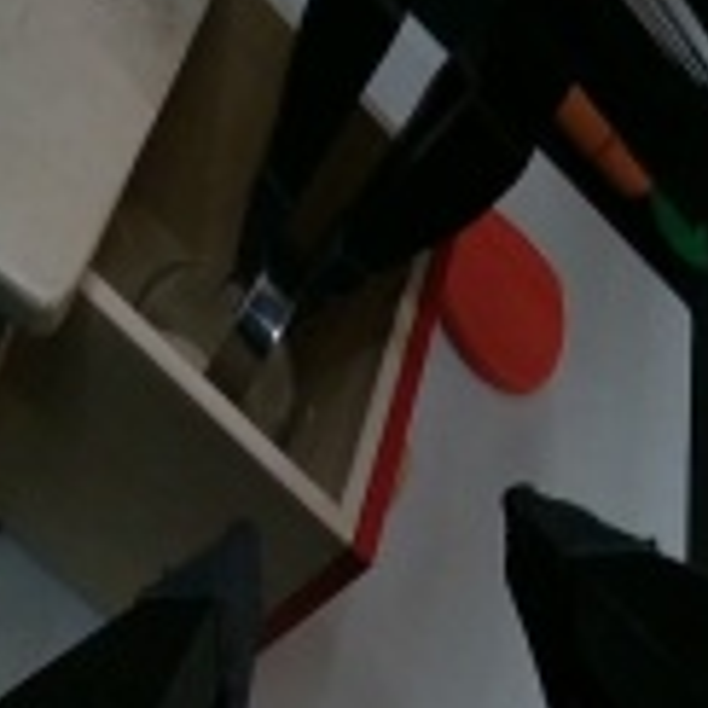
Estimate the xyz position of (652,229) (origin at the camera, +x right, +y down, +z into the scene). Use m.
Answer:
(0.176, -0.055, 0.532)

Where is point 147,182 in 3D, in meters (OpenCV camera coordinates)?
(-0.073, -0.046, 0.327)

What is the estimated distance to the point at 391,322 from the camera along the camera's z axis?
0.881ft

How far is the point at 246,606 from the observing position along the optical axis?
134mm

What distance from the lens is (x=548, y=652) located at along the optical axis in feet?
0.422

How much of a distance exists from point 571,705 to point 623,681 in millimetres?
22

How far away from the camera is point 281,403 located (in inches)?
11.98

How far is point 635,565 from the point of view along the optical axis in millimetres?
110

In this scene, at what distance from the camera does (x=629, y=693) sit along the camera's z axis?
0.330 ft

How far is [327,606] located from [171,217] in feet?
0.394

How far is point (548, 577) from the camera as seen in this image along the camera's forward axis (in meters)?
0.125

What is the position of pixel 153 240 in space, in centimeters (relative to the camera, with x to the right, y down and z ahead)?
(-7.3, -3.1, 33.2)

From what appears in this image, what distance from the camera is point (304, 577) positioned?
0.802ft

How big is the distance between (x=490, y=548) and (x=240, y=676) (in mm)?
258

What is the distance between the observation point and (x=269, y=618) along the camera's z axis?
259 millimetres

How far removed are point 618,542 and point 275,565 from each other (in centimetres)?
14.1
